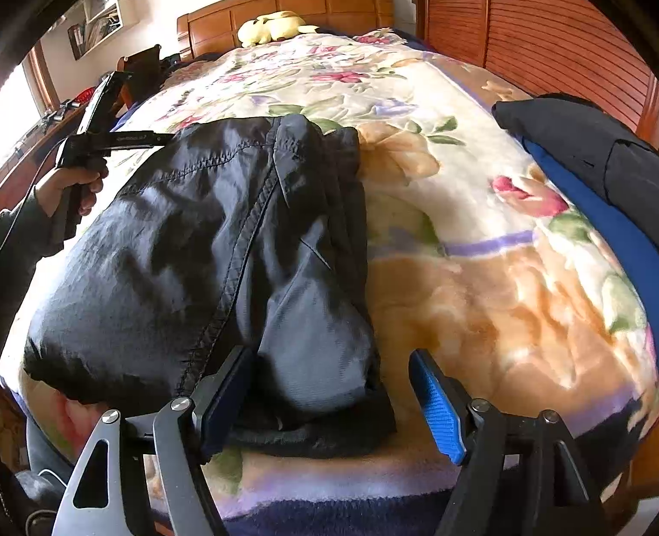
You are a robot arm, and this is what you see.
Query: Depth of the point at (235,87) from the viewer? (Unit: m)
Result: Estimated at 0.647 m.
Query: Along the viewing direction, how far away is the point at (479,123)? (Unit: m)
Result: Depth: 0.303 m.
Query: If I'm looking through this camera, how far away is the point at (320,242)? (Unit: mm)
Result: Maybe 142 mm.
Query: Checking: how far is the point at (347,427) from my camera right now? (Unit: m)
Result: It's roughly 0.109 m from the lens.
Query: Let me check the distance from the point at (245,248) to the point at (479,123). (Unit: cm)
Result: 36.1 cm
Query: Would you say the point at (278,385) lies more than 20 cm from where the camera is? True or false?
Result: false
